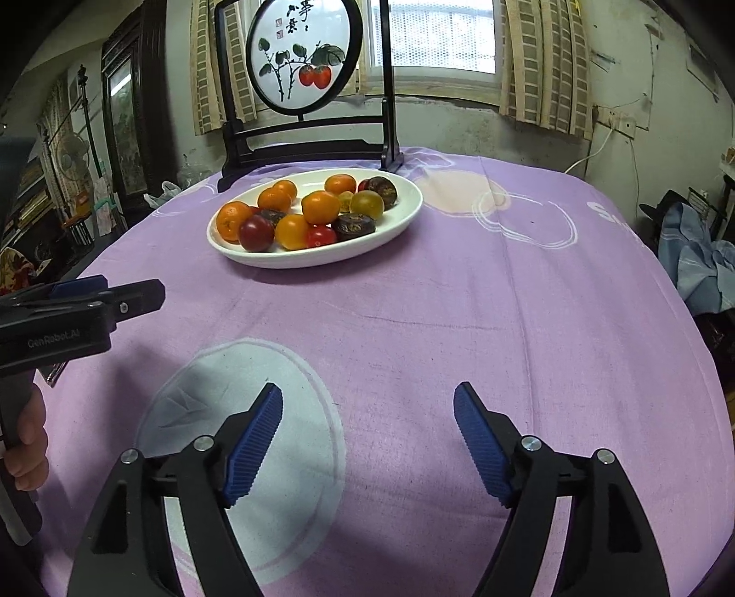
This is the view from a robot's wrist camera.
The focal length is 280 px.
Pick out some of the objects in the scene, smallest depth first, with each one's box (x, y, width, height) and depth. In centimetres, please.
- red cherry tomato: [307, 225, 30, 23], 24.0 cm
- red cherry tomato: [238, 215, 36, 37], 25.2 cm
- green round fruit: [350, 190, 35, 30], 28.0 cm
- white oval plate: [207, 168, 216, 101], 30.8 cm
- red cherry tomato: [314, 65, 18, 25], 33.9 cm
- clear plastic bag: [144, 181, 38, 28], 96.1 cm

